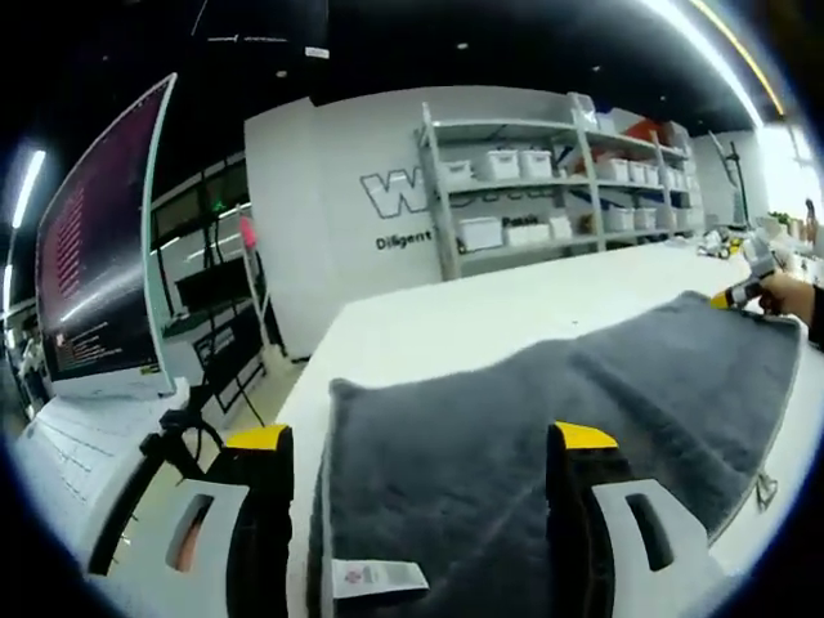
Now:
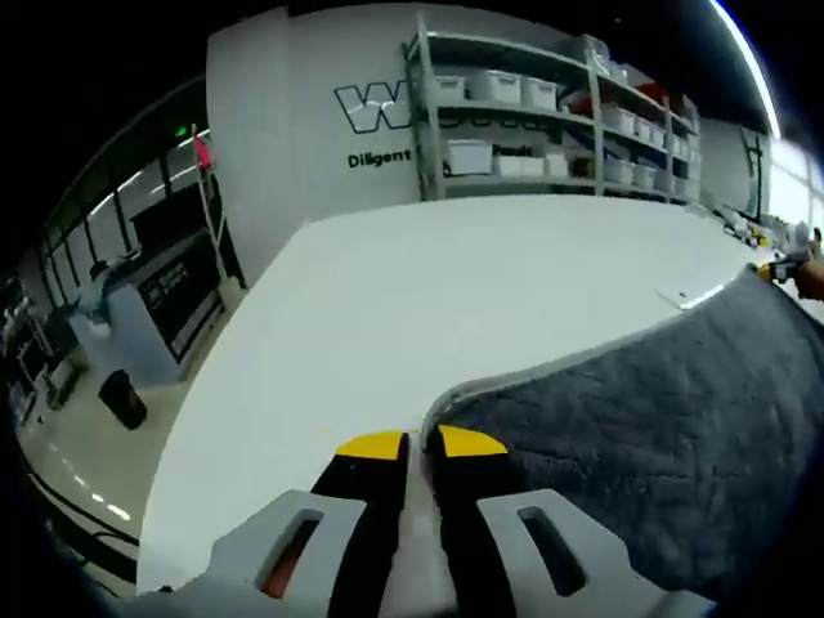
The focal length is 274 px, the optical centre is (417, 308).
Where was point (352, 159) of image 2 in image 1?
[379, 241]
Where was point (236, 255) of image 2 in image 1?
[278, 326]
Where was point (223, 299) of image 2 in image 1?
[265, 363]
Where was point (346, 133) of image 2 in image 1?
[373, 218]
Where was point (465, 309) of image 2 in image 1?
[452, 344]
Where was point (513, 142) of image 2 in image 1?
[520, 212]
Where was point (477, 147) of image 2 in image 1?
[486, 223]
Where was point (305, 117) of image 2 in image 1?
[336, 203]
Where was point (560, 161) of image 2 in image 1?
[564, 223]
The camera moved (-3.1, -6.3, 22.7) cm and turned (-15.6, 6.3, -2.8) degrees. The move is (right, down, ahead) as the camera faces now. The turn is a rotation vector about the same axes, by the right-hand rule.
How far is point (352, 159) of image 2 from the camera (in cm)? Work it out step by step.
Same point in image 1: (379, 241)
Lens distortion: too large to triangulate
Depth by eye: about 197.9 cm
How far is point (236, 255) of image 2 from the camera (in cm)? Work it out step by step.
Same point in image 1: (278, 326)
Lens distortion: too large to triangulate
Depth by eye: about 190.0 cm
